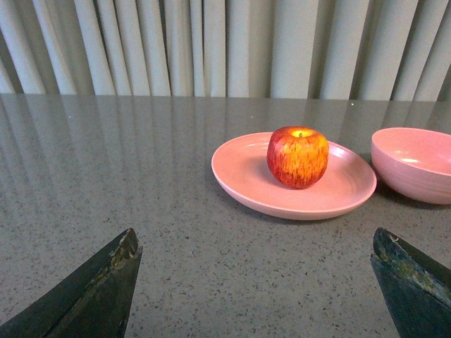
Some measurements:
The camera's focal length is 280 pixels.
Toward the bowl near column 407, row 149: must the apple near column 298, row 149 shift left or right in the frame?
Right
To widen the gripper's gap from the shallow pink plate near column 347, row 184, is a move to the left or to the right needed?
Left
